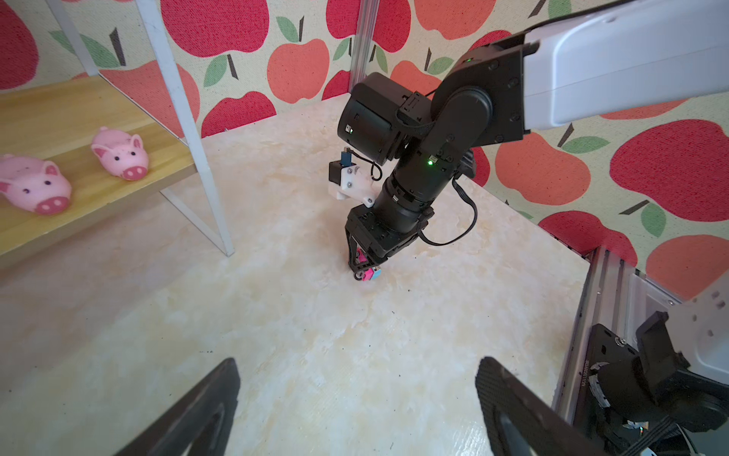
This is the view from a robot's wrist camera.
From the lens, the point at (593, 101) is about 16.3 cm away.
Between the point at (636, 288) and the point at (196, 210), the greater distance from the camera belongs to the point at (636, 288).
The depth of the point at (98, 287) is 31.8 cm.
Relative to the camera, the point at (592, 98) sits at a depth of 16.3 cm.
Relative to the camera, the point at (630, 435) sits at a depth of 32.0 cm.
